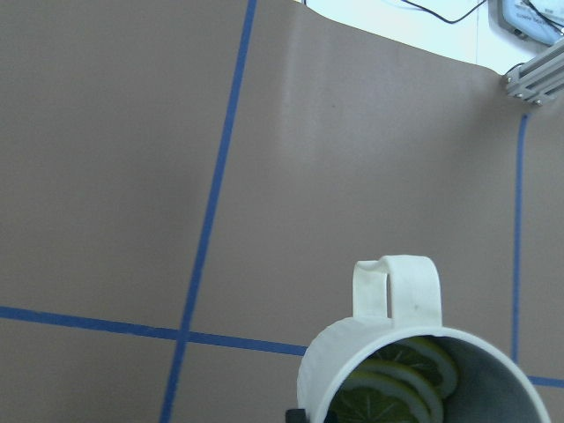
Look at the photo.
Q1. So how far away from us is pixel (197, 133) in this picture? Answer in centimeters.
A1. 44.6 centimeters.

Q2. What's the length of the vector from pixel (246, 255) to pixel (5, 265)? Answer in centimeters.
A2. 22.4 centimeters.

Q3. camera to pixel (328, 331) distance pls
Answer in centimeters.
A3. 21.5 centimeters.

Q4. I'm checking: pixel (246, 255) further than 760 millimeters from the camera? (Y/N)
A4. N.

